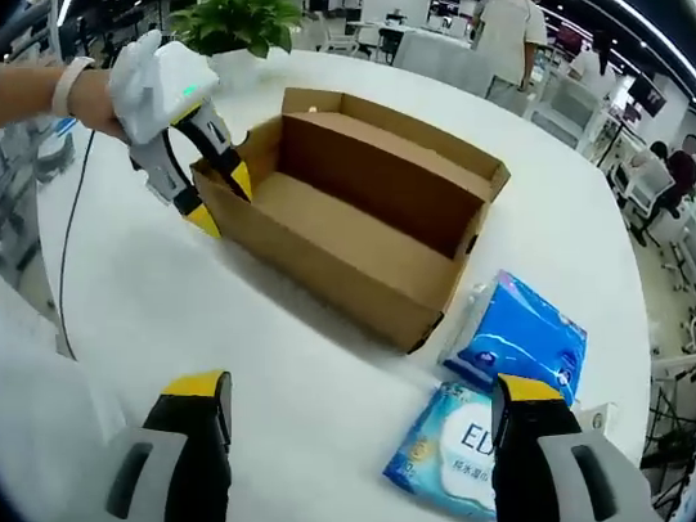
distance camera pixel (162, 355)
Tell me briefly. Approximately 21.9 cm.
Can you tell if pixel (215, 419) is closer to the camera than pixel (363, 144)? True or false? true
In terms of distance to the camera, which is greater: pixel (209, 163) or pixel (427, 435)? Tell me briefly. Looks like pixel (209, 163).
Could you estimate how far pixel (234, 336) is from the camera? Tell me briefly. Estimated at 24.4 cm.
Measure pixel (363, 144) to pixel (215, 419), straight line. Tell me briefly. Roughly 29.9 cm.
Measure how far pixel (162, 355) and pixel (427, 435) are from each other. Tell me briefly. Straight line: 25.8 cm.
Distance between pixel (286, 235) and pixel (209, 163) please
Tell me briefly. approx 14.5 cm
